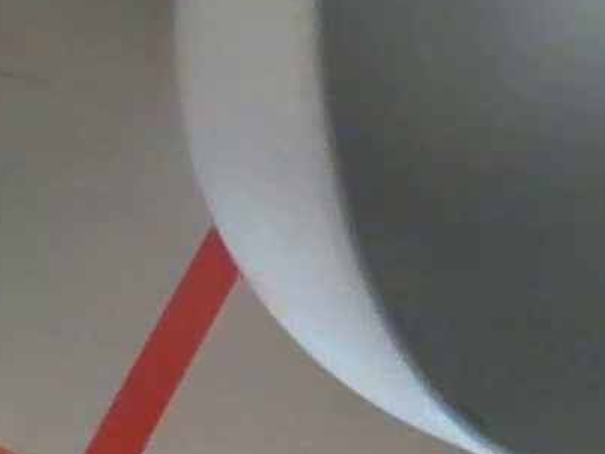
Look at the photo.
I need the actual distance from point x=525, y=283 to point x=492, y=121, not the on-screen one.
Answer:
27 mm.
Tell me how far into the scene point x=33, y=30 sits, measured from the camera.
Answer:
133 mm.
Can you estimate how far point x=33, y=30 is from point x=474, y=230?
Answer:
74 mm.
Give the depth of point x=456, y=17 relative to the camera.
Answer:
155 mm.
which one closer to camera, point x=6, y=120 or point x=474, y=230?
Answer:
Point x=6, y=120.
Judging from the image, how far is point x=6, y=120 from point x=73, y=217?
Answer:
17 mm.
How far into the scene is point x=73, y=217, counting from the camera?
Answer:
141 mm.
